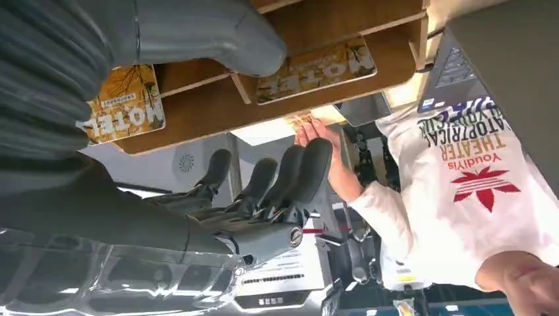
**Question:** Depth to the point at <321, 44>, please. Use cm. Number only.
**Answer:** 14.4

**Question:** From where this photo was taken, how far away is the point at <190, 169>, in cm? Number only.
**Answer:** 136.2

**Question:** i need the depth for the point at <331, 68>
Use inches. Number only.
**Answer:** 5.3

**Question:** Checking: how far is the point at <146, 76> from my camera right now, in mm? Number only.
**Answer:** 164

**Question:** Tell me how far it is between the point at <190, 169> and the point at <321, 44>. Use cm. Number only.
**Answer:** 130.2

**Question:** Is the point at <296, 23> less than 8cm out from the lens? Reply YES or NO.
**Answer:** NO.

